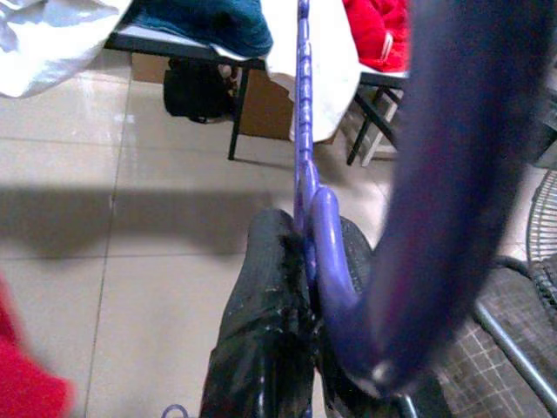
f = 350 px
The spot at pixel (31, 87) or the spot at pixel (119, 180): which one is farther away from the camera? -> the spot at pixel (119, 180)
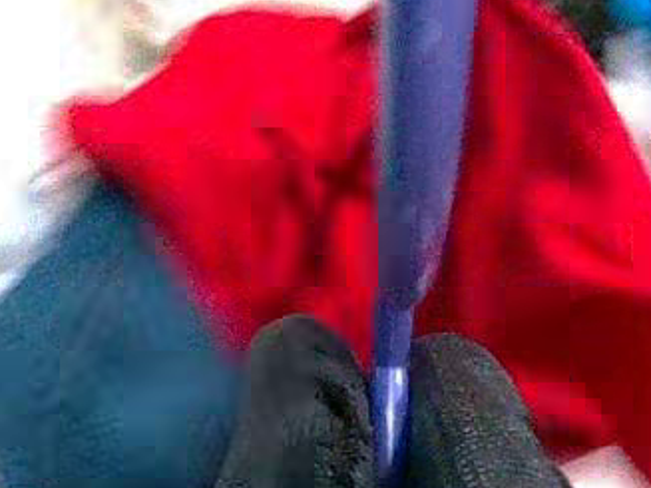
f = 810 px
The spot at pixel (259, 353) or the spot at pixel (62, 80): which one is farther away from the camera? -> the spot at pixel (62, 80)
